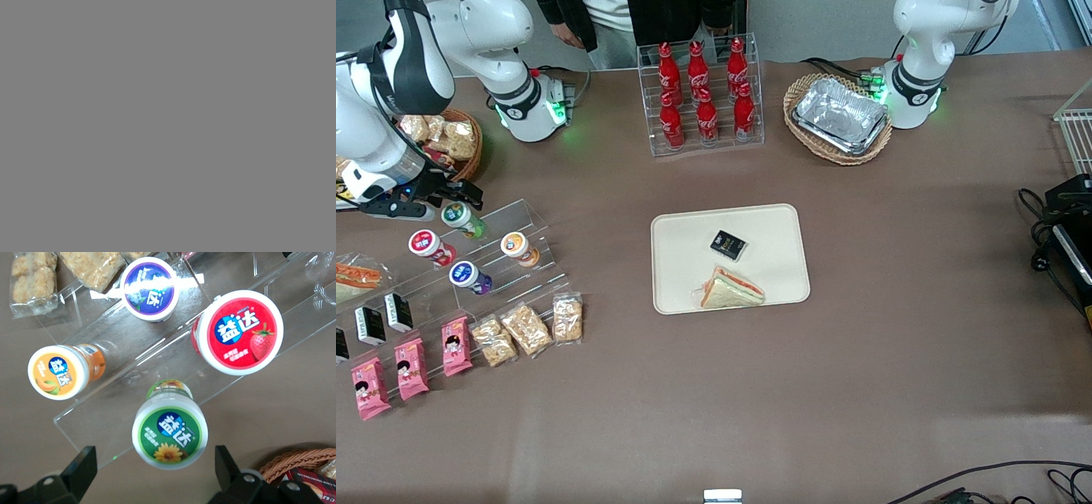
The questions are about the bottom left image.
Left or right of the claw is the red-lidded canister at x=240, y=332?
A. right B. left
A
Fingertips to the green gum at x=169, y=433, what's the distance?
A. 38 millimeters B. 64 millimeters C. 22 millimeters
C
